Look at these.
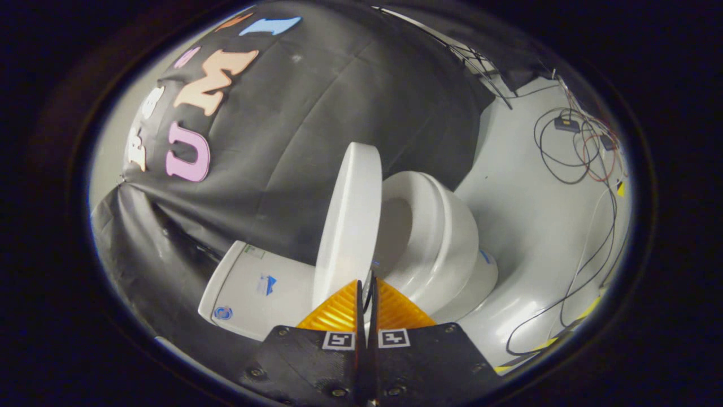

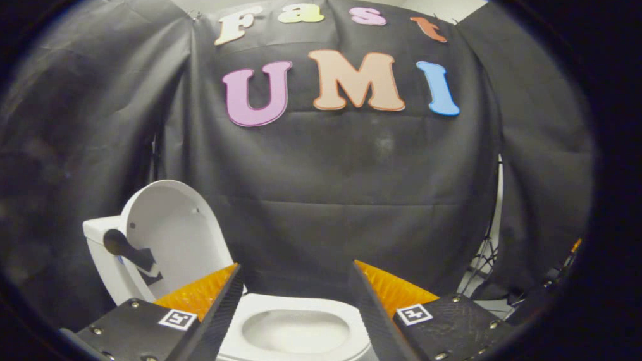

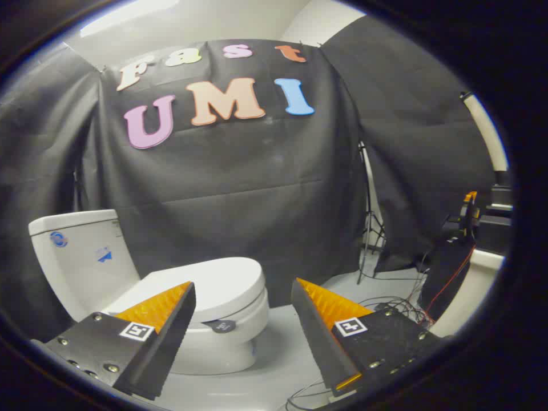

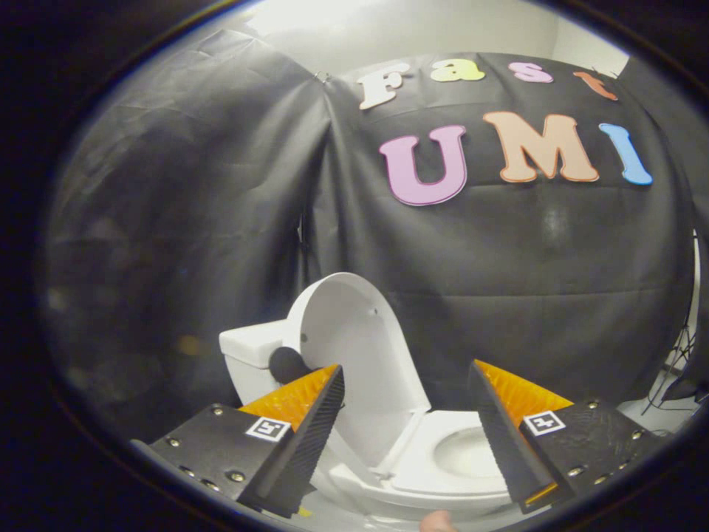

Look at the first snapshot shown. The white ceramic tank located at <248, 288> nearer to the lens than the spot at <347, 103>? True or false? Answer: True.
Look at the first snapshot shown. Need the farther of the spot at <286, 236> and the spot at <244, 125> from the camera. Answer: Of the spot at <286, 236> and the spot at <244, 125>, the one farther from the camera is the spot at <286, 236>.
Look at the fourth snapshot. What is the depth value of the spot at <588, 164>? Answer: The spot at <588, 164> appears at a camera distance of 42.6 centimeters.
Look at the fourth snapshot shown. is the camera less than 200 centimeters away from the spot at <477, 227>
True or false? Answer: True.
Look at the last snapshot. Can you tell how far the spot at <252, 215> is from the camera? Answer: The camera is separated from the spot at <252, 215> by 65.5 centimeters.
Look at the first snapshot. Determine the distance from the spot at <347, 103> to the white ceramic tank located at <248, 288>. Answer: The segment joining the spot at <347, 103> and the white ceramic tank located at <248, 288> has a length of 71.6 centimeters.
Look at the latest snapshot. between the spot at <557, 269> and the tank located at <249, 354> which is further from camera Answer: Out of the spot at <557, 269> and the tank located at <249, 354>, the one further from the camera is the spot at <557, 269>.
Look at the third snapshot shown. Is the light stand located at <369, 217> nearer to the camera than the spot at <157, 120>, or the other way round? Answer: Between the light stand located at <369, 217> and the spot at <157, 120>, the nearer to the camera turns out to be the spot at <157, 120>.
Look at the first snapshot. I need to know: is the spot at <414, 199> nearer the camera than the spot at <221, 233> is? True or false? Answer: True.
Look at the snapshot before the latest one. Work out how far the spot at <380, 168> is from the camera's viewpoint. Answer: The range from the camera to the spot at <380, 168> is 94.4 centimeters.
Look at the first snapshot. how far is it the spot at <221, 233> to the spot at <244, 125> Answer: The real-world distance between the spot at <221, 233> and the spot at <244, 125> is approximately 56.7 centimeters.
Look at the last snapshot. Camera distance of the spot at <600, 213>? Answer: Along the camera's viewing axis, the spot at <600, 213> is 42.6 centimeters out.
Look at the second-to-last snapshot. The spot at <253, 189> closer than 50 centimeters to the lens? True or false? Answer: False.
